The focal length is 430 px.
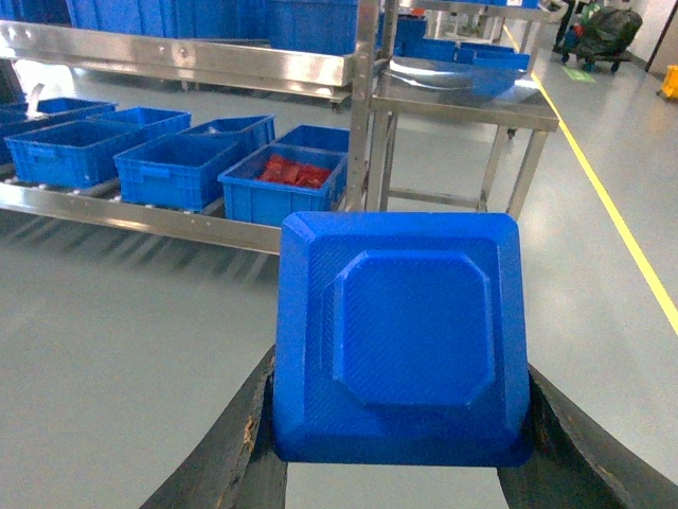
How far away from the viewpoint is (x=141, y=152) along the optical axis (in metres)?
1.613

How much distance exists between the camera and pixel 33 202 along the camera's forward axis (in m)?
1.546

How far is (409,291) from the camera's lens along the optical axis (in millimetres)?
74

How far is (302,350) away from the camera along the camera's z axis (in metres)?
0.074

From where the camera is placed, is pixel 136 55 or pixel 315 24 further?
pixel 315 24

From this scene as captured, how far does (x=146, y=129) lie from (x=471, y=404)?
2154 millimetres

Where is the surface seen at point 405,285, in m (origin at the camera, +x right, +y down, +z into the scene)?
(0.010, 0.004, 0.074)

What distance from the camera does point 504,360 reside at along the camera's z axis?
7.4 cm

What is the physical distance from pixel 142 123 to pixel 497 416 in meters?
2.610

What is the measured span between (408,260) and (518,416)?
0.110 ft

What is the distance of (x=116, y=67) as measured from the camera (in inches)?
46.25

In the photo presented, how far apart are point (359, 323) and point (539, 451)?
0.038 metres

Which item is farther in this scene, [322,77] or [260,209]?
[260,209]

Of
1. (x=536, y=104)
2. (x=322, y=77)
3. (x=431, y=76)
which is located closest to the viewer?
(x=322, y=77)

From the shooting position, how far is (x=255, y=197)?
1.391 m

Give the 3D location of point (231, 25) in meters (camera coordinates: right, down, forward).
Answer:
(-0.408, -0.843, 1.503)

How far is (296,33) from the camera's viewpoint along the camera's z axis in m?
1.500

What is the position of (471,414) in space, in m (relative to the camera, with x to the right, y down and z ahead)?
(0.021, 0.026, 0.073)

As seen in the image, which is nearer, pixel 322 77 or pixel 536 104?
pixel 322 77

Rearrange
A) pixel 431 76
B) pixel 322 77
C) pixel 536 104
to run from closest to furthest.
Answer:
pixel 322 77 → pixel 536 104 → pixel 431 76

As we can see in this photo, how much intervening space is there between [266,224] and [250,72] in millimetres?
484

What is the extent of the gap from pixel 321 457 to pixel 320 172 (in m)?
1.664

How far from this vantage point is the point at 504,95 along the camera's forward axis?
137.0 centimetres
